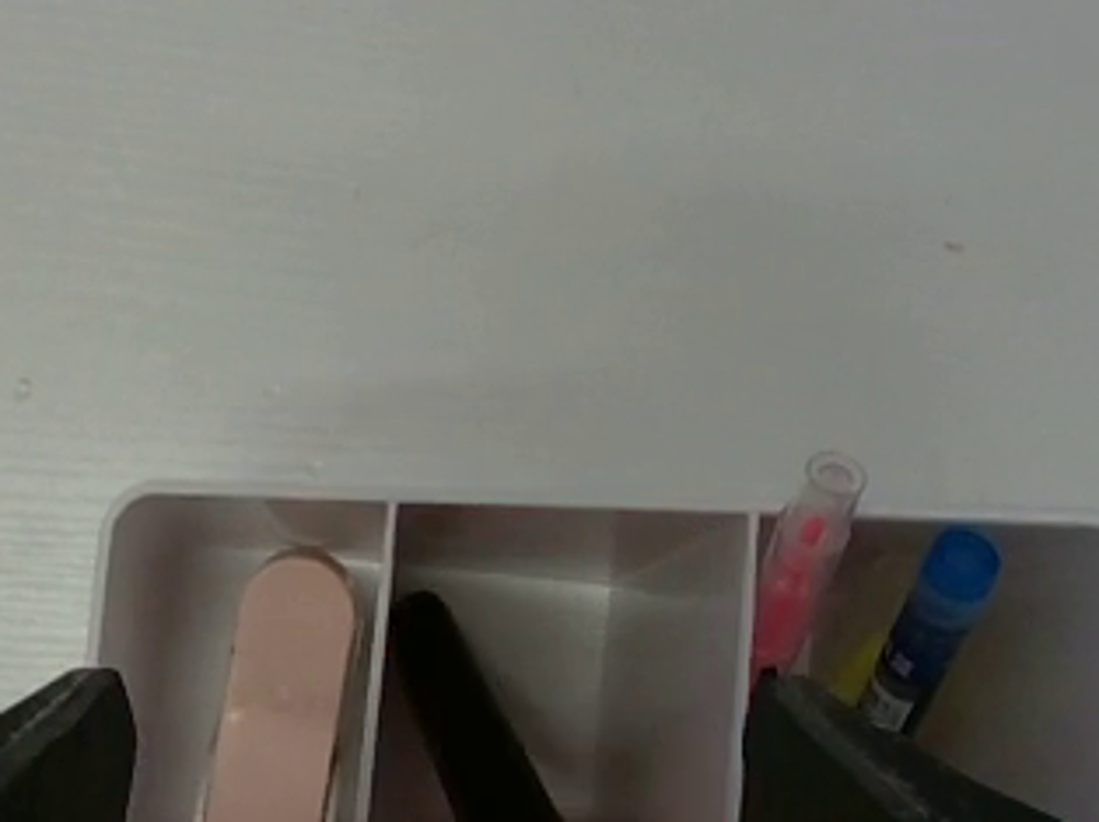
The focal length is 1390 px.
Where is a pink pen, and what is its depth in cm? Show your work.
Position in the image: (817, 519)
Edge pixels: (754, 676), (842, 455)
Apparent size = √((842 - 754)² + (676 - 455)²) = 238 px
Actual size ≈ 3.4 cm
Depth = focal length · actual size / apparent size = 1390 · 3.4 / 238 = 19.9 cm
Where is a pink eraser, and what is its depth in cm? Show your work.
Position in the image: (267, 813)
Edge pixels: (226, 704), (341, 720)
Apparent size = √((341 - 226)² + (720 - 704)²) = 116 px
Actual size ≈ 2.1 cm
Depth = focal length · actual size / apparent size = 1390 · 2.1 / 116 = 25.2 cm
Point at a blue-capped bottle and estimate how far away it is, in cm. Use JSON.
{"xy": [957, 571], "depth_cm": 18.5}
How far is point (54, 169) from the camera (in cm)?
30.8
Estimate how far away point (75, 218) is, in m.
0.31
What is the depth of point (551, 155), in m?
0.31
